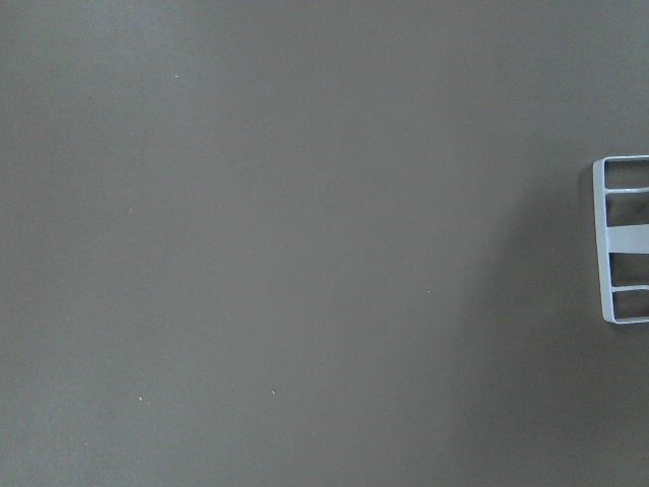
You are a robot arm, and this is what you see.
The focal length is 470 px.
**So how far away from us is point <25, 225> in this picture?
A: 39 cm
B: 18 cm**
A

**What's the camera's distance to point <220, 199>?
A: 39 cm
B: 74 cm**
A

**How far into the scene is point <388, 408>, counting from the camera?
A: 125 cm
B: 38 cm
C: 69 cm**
B

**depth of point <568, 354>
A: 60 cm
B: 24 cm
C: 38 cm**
C

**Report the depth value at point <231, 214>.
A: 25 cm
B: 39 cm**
B

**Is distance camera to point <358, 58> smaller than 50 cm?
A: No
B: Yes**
B

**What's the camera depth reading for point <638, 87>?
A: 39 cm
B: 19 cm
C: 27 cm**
A

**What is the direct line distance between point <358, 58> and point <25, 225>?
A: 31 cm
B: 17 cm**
A

